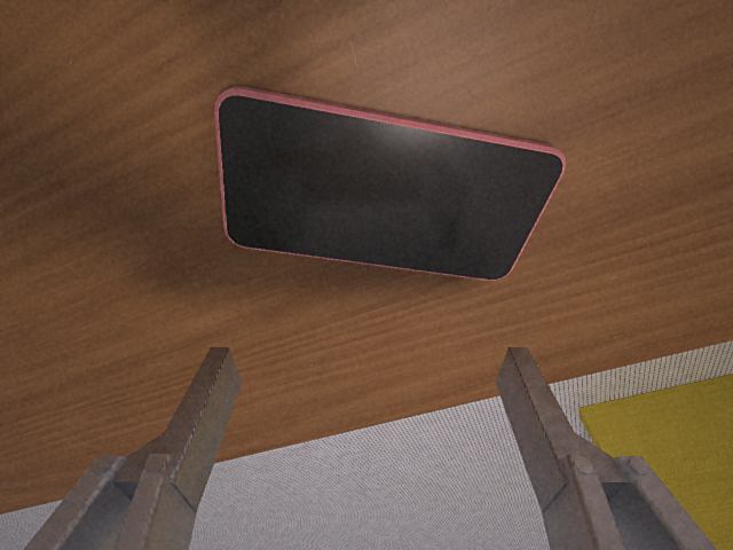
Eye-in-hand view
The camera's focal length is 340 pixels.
For alignment with the point at column 235, row 72, the direction of travel is left.
For alignment with the point at column 80, row 410, the direction of travel is left.
For alignment with the point at column 473, row 270, the direction of travel is right.
The phone seen at column 377, row 186 is at a depth of 15 cm.
Counting only the direction the gripper points, the point at column 473, row 270 is ahead of the jaw tips by 5 cm.
